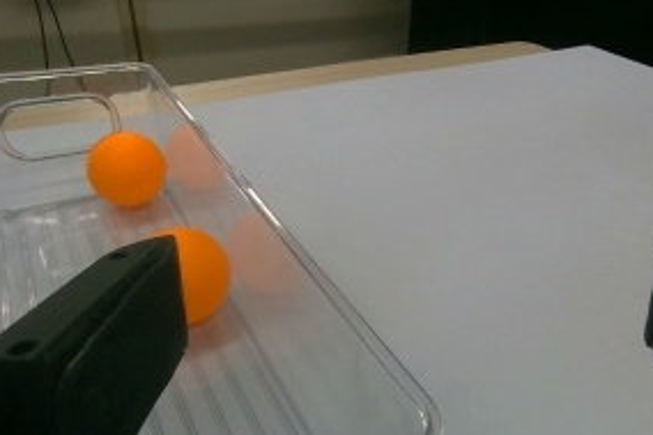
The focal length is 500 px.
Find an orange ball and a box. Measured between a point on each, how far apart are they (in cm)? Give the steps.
Orange ball: pixel (127, 159), depth ≈ 25.9 cm
Box: pixel (295, 415), depth ≈ 18.7 cm
Difference in the image plane ≈ 14.3 cm
Depth difference = 25.9 - 18.7 = 7.2 cm
Distance = √(difference in the image plane² + depth difference²) = √(14.3² + 7.2²) = 16.0 cm
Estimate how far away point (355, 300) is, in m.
0.240
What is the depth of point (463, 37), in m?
1.438
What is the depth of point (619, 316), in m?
0.248
